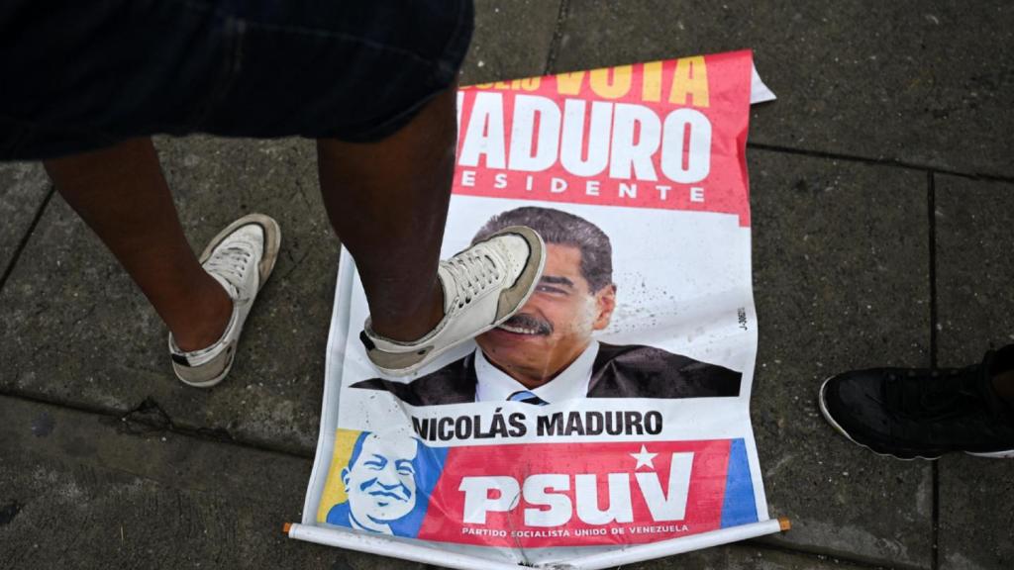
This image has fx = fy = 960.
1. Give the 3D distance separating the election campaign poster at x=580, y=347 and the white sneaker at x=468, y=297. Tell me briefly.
About 0.2 m.
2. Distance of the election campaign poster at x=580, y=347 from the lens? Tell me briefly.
Estimated at 1.4 m.
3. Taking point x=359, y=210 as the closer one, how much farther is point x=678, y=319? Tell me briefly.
Estimated 0.4 m.
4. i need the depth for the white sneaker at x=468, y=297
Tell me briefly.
1.2 m, roughly.
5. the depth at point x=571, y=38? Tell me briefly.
Estimated at 1.6 m.
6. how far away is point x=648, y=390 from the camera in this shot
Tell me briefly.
Close to 1.3 m.
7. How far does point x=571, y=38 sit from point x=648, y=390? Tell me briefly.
I'd say 0.6 m.
